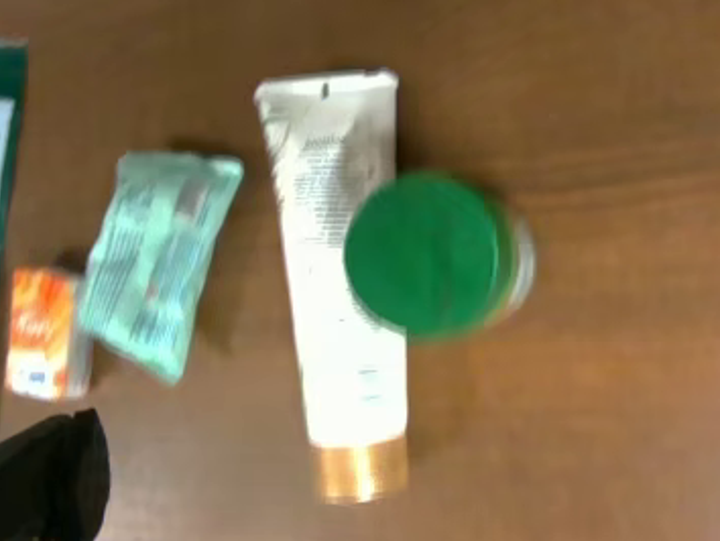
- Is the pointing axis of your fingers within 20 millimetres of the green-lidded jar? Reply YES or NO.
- NO
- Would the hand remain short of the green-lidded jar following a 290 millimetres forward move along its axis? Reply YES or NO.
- NO
